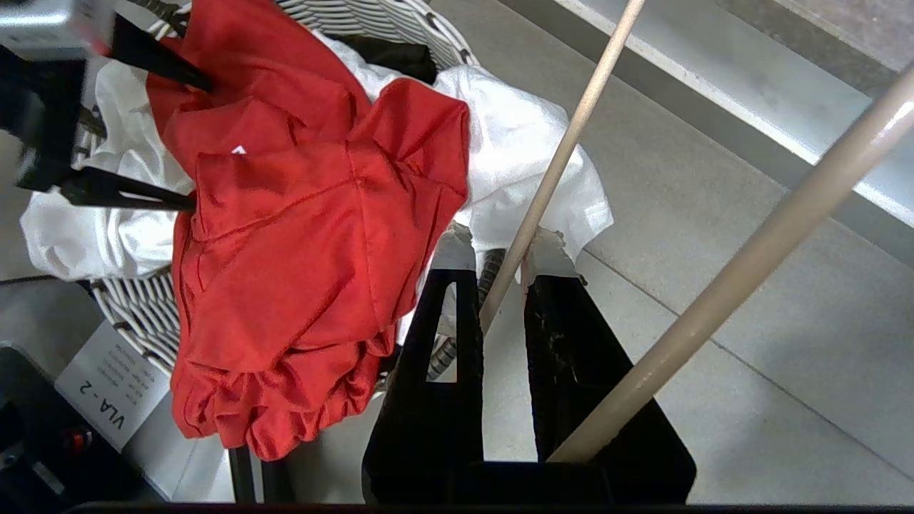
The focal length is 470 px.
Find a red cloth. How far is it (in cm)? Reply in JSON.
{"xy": [305, 240], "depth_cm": 27.5}
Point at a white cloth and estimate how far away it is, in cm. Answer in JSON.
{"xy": [87, 241], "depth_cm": 36.7}
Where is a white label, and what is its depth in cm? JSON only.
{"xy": [112, 386], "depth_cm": 45.9}
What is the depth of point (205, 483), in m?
0.441
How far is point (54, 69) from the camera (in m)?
0.237
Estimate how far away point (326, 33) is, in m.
0.416
